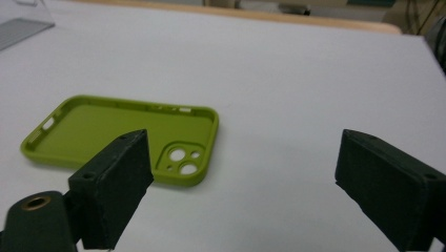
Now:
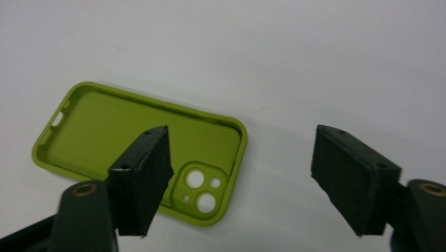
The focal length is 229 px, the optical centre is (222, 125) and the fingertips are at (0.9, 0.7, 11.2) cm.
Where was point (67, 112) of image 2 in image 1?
[58, 120]
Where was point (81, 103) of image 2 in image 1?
[72, 112]
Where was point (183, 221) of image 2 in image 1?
[168, 183]
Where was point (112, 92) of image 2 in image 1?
[101, 102]
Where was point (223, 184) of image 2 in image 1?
[201, 154]
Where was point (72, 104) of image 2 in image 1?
[63, 113]
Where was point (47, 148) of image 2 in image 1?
[35, 145]
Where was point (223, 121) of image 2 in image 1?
[199, 111]
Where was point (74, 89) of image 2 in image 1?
[66, 102]
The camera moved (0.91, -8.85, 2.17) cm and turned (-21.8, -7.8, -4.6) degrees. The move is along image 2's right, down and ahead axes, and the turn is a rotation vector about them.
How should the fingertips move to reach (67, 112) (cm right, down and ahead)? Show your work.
Match in image 1: (58, 120)
Lens distortion: small
Corrected for the turn = (58, 120) rotated by (21.8, 7.8, 4.6) degrees = (93, 19)
Disparity in y = 19 − 112 = -93 px
Pixels from centre = 19 − 125 = -106 px
Depth = (focal length × move down − pixels from centre × move ahead) / disparity = (229 × (-8.85) − (-106) × 2.17) / (-93) = (-2026.65 − (-230.02)) / (-93) = -1796.63 / (-93) = 19.3 cm
Right of the camera = (x − centre x) × depth / focal length = (67 − 222) × 19.3 / 229 = -13.1 cm
Down from the camera = (y − centre y) × depth / focal length = (112 − 125) × 19.3 / 229 = -1.1 cm
From the fingertips = (right, down, depth) − fingertips = (-13.1, -1.1, 19.3) − (0.9, 0.7, 11.2) = (-14.0, -1.8, 8.1) cm
Between the fingers? no
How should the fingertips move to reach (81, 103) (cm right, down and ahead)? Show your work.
Match in image 1: (72, 112)
Lens distortion: small
Corrected for the turn = (72, 112) rotated by (21.8, 7.8, 4.6) degrees = (105, 11)
Disparity in y = 11 − 103 = -92 px
Pixels from centre = 11 − 125 = -114 px
Depth = (focal length × move down − pixels from centre × move ahead) / disparity = (229 × (-8.85) − (-114) × 2.17) / (-92) = (-2026.65 − (-247.38)) / (-92) = -1779.27 / (-92) = 19.3 cm
Right of the camera = (x − centre x) × depth / focal length = (81 − 222) × 19.3 / 229 = -11.9 cm
Down from the camera = (y − centre y) × depth / focal length = (103 − 125) × 19.3 / 229 = -1.9 cm
From the fingertips = (right, down, depth) − fingertips = (-11.9, -1.9, 19.3) − (0.9, 0.7, 11.2) = (-12.8, -2.6, 8.1) cm
Between the fingers? no
